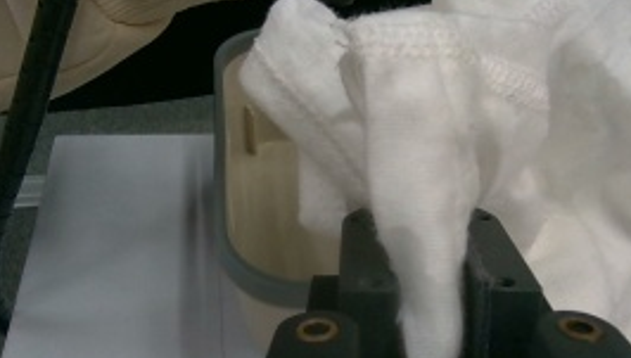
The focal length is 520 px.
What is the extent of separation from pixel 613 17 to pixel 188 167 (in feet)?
0.943

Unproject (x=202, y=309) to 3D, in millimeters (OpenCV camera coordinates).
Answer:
(-62, 72, 288)

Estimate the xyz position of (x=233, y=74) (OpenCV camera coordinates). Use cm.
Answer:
(-4.9, -6.4, 33.0)

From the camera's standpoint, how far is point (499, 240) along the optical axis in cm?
8.8

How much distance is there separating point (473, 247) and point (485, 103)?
0.032 metres

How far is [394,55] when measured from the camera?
90mm

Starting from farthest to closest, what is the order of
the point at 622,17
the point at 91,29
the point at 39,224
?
the point at 39,224 > the point at 91,29 > the point at 622,17

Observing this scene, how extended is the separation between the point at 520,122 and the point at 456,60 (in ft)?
0.083

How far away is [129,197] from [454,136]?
29.0 cm

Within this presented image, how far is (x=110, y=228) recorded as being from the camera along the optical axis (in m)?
0.326

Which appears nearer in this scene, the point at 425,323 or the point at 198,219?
the point at 425,323

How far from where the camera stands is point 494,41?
10.0 centimetres

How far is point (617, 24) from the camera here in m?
0.130

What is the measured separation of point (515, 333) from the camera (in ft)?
0.241

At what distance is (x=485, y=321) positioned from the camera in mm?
75

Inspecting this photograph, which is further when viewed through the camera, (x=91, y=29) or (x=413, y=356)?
(x=91, y=29)

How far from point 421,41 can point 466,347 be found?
0.053 metres

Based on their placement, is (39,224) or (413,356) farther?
(39,224)

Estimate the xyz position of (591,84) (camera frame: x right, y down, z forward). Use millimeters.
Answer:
(73, -25, 131)

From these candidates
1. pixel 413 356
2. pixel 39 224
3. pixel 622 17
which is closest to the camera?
pixel 413 356

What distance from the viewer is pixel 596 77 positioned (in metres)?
0.130

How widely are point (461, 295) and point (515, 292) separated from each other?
0.012 meters

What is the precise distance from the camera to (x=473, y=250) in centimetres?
8.6
